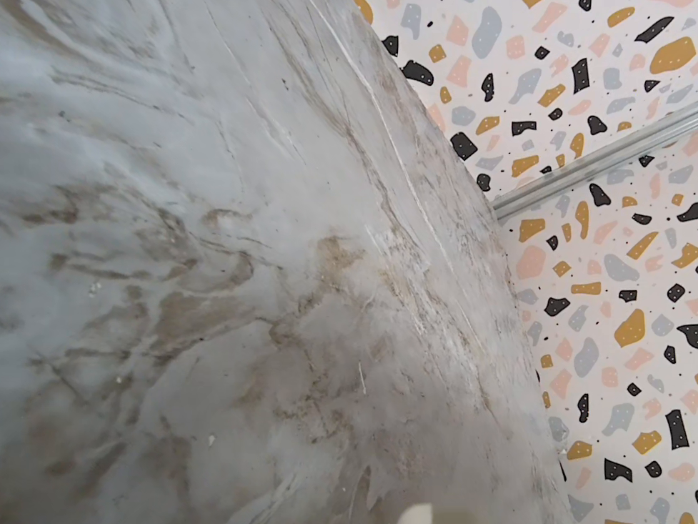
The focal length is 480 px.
straight-line distance point (206, 259) to point (29, 274) (centimeters): 7
viewer distance to point (248, 206) (centimeters): 25
point (29, 274) depth from viewpoint (centimeters): 16
depth diff point (497, 349) - point (471, 359) (centimeters): 10
depth to point (48, 508) (centimeters): 14
farther from lens, point (206, 259) or point (296, 271): point (296, 271)
point (296, 271) distance from point (497, 349) (centimeters): 36
